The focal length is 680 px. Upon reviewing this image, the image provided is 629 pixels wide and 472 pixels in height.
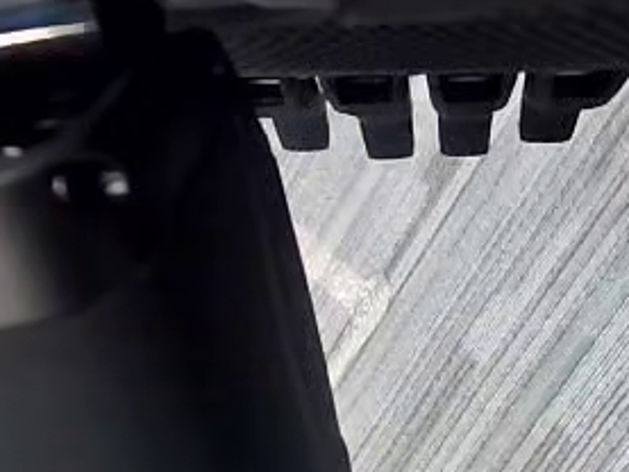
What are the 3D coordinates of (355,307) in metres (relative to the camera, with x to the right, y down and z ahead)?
(0.043, 0.074, 0.708)

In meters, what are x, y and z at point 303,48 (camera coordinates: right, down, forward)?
(-0.001, -0.020, 0.074)

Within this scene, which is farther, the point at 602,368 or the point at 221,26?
the point at 602,368

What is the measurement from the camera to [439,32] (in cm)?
7.0

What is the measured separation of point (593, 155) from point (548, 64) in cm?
55.0

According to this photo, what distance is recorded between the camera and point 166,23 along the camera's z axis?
64 mm

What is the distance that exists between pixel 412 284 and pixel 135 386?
0.630 metres

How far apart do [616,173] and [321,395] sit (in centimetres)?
55.5

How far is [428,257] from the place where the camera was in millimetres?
664

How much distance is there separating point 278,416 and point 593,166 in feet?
1.883

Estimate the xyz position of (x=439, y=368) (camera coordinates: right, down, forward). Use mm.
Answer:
(119, 127, 641)

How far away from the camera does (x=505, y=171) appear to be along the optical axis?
2.056 ft

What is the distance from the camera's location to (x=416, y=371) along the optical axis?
0.654m

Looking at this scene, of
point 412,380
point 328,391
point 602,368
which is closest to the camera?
point 328,391

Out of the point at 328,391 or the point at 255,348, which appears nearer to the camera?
the point at 255,348

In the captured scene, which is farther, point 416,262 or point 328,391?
point 416,262

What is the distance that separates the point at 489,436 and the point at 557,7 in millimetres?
591

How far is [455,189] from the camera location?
657 mm

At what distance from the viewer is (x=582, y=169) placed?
0.583 meters

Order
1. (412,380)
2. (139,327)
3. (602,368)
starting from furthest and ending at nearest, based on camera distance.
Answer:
(412,380)
(602,368)
(139,327)

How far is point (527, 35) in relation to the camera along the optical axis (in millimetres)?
69

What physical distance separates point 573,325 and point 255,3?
1.851ft

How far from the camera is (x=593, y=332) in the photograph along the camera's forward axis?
0.558 metres
